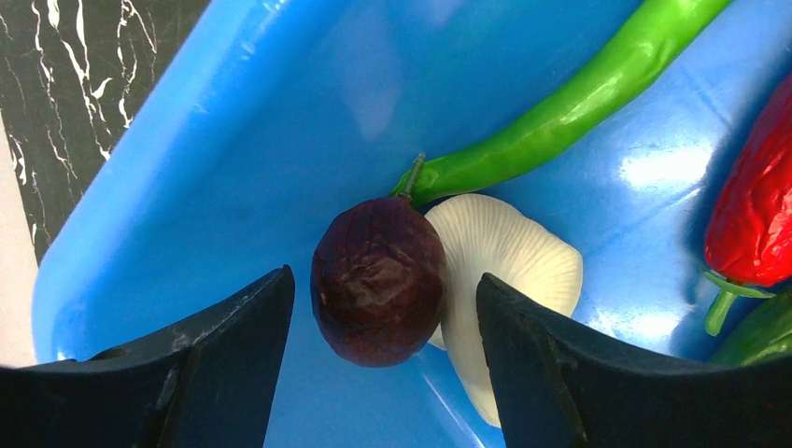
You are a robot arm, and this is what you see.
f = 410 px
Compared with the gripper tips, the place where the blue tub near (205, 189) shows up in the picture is higher.
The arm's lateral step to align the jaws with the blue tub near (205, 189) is 42 millimetres to the left.
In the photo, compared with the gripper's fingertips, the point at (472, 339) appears lower.
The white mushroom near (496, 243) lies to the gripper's right.
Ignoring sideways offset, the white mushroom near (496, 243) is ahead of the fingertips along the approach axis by 15 millimetres.
